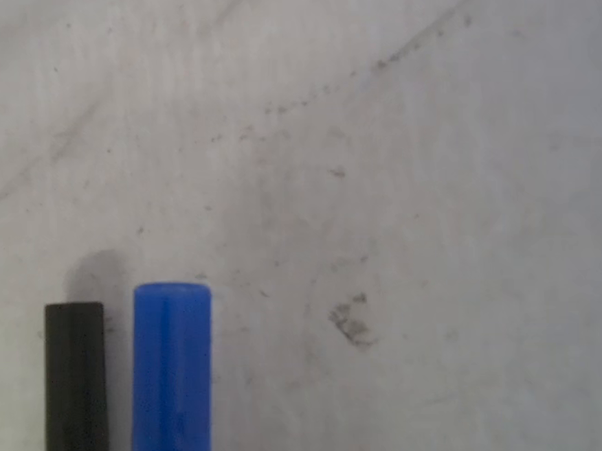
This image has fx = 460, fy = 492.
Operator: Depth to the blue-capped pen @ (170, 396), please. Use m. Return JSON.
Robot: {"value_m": 0.073}
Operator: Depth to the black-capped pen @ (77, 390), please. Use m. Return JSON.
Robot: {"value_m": 0.086}
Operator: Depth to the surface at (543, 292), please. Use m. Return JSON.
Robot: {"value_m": 0.110}
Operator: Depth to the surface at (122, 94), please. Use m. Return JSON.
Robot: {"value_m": 0.107}
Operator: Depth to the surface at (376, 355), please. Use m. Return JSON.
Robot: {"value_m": 0.105}
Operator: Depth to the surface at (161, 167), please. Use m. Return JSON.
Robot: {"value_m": 0.106}
